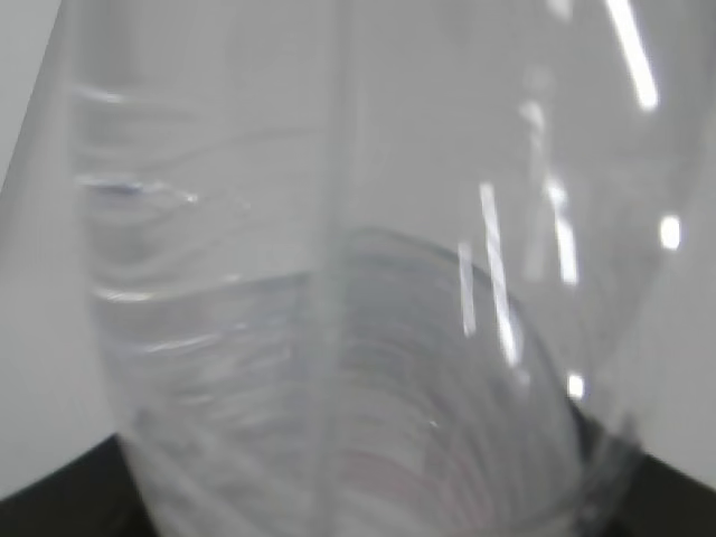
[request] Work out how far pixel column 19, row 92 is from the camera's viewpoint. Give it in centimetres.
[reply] about 46.1 cm
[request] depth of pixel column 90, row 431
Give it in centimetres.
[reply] about 37.9 cm
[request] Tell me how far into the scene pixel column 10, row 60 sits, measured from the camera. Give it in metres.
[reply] about 0.454 m
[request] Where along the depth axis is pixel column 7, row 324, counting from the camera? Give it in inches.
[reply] about 15.8 in
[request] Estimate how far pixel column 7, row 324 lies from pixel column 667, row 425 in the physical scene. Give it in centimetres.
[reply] about 45.3 cm
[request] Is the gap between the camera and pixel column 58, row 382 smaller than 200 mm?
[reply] no
